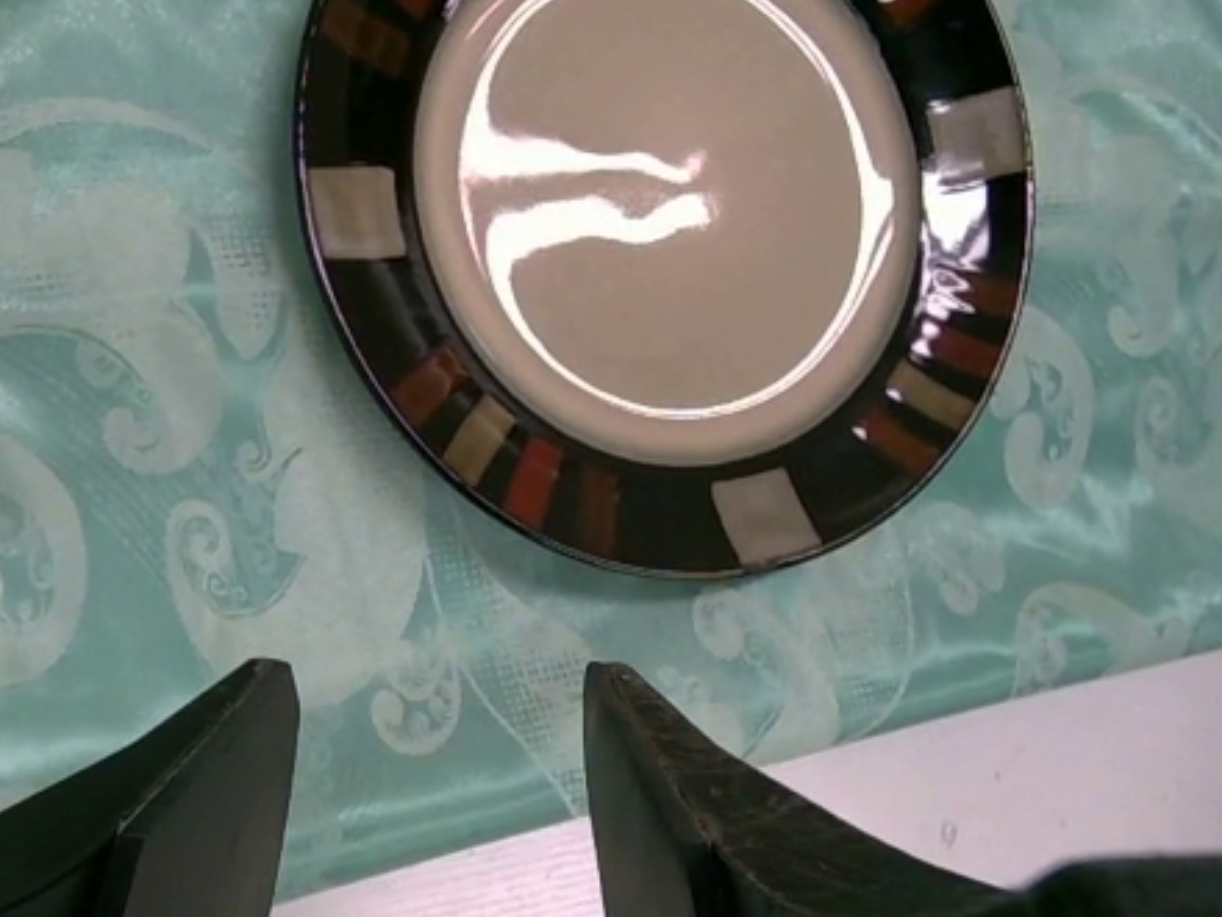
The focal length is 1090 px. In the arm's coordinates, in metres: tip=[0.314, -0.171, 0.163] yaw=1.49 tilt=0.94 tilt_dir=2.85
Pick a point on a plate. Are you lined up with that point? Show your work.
Plate: pixel (667, 187)
Where the gripper would land, going straight down: (302, 634)
Offset right in the picture: about 0.104 m
Offset up in the picture: about 0.127 m
Picture right, in the arm's axes = (cos(yaw), sin(yaw)) = (cos(1.49), sin(1.49)) = (0.081, 0.997)
Picture up, in the arm's axes = (-sin(yaw), cos(yaw)) = (-0.997, 0.081)
Move = offset right * picture right + offset up * picture up = 0.104 * (0.081, 0.997) + 0.127 * (-0.997, 0.081) = (-0.118, 0.114) m
New position = tip + move = (0.314, -0.171) + (-0.118, 0.114) = (0.196, -0.057) m
Distance to move = sqrt((-0.118)^2 + 0.114^2) = 0.164 m
Lined up (within 0.02 m)? 0.164 >= 0.02, so no
